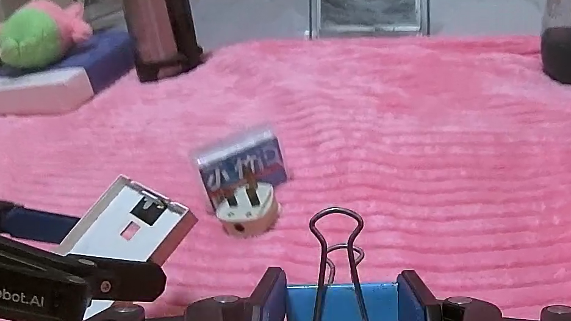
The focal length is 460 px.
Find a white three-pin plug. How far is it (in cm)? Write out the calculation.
Position in the image: (246, 216)
Edge pixels: (220, 222), (275, 199)
Apparent size = sqrt((275 - 220)**2 + (222 - 199)**2) = 60 px
Physical size ~ 4.9 cm
Distance = focal length * physical size / apparent size = 460 * 4.9 / 60 = 37.6 cm
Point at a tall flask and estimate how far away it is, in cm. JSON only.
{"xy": [154, 18], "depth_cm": 67.7}
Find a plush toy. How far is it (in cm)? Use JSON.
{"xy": [37, 35], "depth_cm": 68.1}
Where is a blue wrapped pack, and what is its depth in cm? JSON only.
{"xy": [241, 168], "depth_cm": 39.2}
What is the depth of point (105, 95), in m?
0.683
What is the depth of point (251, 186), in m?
0.385
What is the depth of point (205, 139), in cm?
50.8
